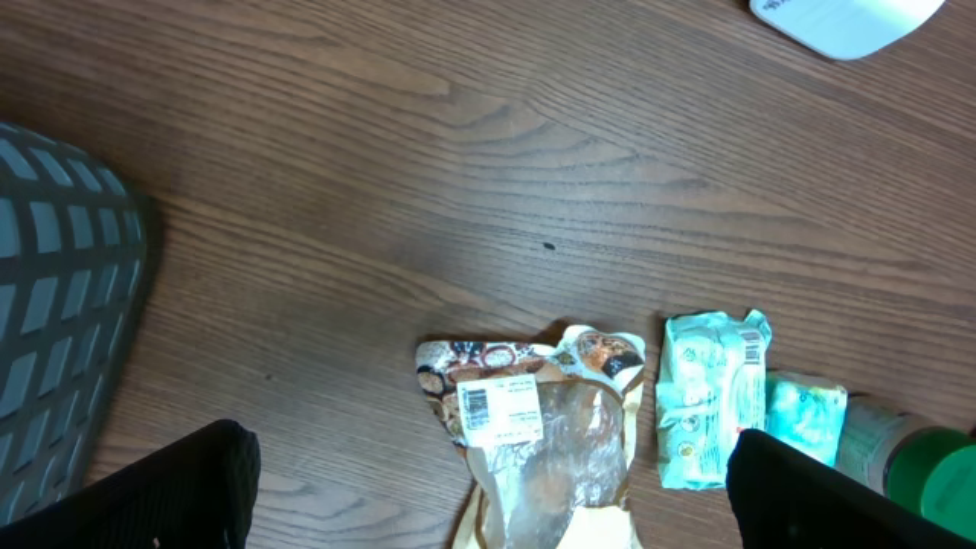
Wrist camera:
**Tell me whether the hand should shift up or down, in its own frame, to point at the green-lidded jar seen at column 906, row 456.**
Down.

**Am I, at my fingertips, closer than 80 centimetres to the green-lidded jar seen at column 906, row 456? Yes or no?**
Yes.

